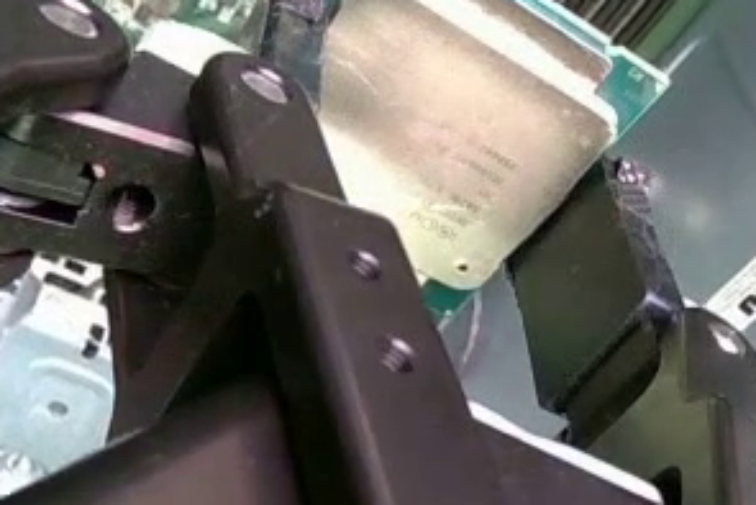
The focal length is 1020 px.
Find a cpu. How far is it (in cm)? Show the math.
Pixel: (462, 101)
Opposite edges: (324, 37), (563, 196)
Span in pixels = √((563 - 324)² + (196 - 37)²) = 287 px
Actual span ≈ 4.3 cm
Depth = focal length · actual span / span in pixels = 1020 · 4.3 / 287 = 15.3 cm
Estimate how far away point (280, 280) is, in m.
0.088
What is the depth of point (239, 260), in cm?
9.6
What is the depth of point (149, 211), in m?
0.112
